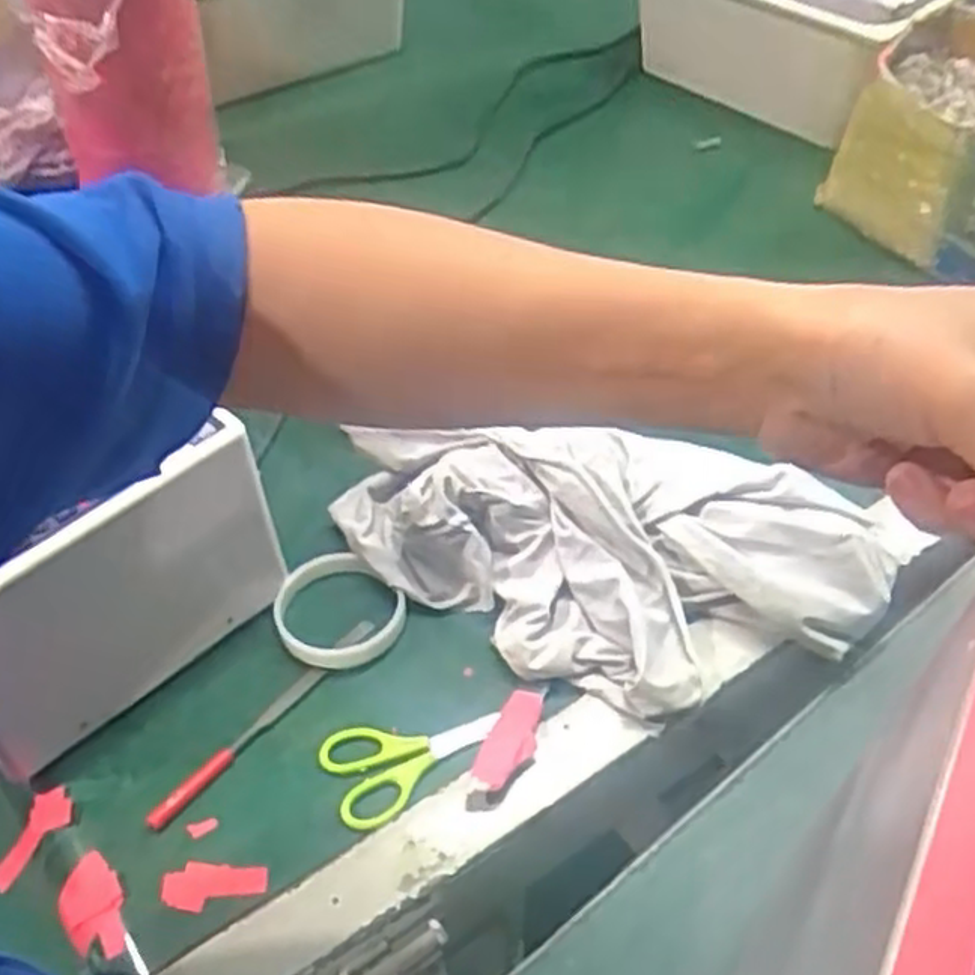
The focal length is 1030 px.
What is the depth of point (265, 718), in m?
0.613
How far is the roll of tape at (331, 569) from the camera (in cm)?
65.7
